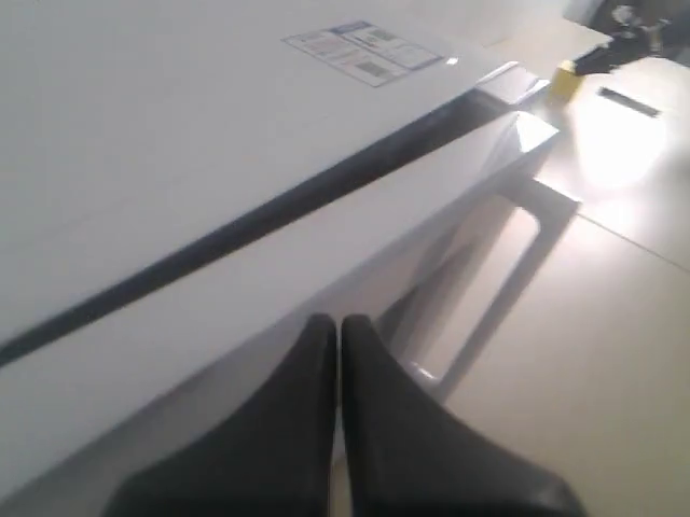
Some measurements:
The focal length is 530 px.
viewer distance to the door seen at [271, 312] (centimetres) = 14.0
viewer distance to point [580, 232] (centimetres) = 72.5
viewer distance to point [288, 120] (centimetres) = 22.5
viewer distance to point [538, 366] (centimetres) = 51.0
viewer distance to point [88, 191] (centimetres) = 16.5
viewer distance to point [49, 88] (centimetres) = 20.6
